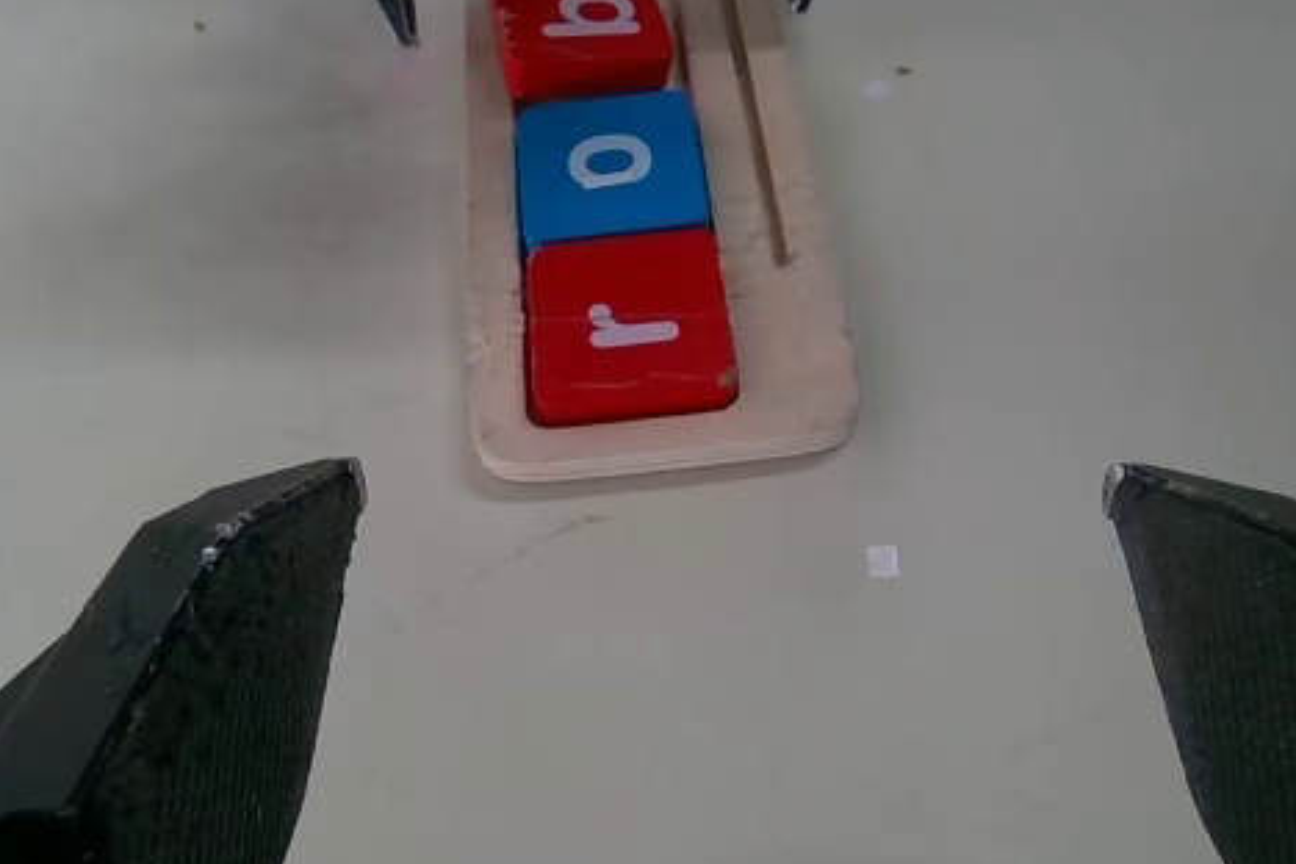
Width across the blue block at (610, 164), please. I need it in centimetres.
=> 3.1 centimetres
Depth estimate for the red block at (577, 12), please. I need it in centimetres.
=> 19.7 centimetres
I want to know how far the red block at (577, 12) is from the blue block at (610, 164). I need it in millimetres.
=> 36 millimetres
